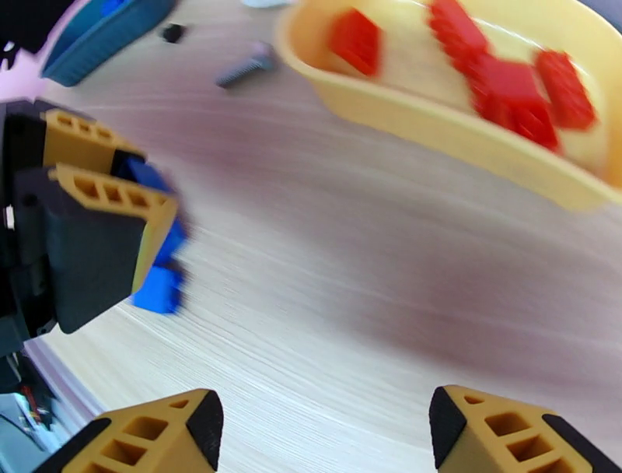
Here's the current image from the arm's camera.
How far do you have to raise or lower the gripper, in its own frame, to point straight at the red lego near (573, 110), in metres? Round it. Up 0.10m
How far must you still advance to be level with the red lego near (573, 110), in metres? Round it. Approximately 0.12m
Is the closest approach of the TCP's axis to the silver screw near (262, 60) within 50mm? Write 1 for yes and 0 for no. 0
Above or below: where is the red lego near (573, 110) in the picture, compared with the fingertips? Above
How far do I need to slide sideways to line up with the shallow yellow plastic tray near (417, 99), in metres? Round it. Right 0.04m
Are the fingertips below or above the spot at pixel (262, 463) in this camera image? Above
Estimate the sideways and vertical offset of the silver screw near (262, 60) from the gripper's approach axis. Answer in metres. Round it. Left 0.05m, then up 0.11m
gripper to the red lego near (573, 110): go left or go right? Right
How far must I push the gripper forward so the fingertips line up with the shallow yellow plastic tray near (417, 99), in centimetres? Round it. Approximately 9cm
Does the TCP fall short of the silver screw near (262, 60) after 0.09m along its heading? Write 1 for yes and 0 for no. 1
